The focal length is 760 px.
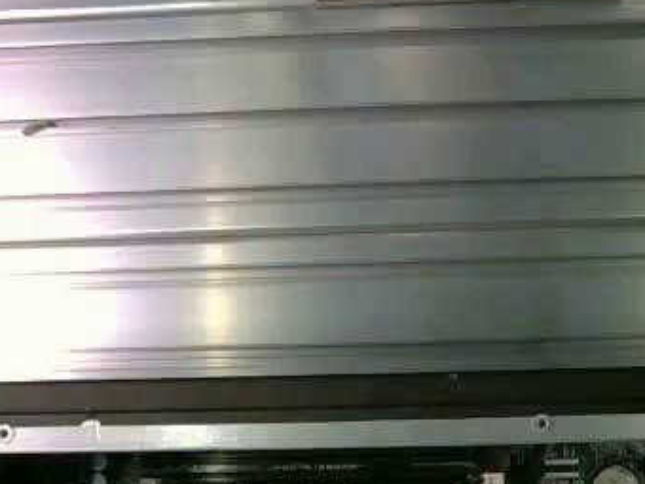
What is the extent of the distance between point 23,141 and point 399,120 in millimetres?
195

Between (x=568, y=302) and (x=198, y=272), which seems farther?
(x=198, y=272)

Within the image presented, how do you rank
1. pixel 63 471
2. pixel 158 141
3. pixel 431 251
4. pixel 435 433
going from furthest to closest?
1. pixel 158 141
2. pixel 431 251
3. pixel 63 471
4. pixel 435 433

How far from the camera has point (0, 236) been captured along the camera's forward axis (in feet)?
1.32

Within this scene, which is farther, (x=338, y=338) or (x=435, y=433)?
(x=338, y=338)

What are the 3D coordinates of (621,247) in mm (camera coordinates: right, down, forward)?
(148, 3, 362)

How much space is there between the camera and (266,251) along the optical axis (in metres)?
0.38

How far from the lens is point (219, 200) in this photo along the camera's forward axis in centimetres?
39.1

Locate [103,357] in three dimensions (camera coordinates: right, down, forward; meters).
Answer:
(-0.111, 0.059, 0.388)

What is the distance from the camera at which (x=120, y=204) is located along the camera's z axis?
39.7cm

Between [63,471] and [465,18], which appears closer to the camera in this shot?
[63,471]

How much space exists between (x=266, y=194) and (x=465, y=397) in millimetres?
222

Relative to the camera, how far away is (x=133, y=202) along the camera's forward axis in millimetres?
396

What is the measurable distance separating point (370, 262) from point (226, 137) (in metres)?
0.10

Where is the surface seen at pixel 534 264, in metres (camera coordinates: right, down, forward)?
(0.105, 0.011, 0.366)

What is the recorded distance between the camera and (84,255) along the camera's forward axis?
39.5 cm

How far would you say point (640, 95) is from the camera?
0.37 metres

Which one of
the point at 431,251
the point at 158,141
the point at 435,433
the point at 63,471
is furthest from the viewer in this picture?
the point at 158,141

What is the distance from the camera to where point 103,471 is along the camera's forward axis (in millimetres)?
341

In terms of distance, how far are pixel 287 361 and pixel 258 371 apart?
1.5 cm

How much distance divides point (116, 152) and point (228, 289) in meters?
0.09

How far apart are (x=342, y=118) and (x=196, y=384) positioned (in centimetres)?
22.3

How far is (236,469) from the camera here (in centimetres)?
33.4
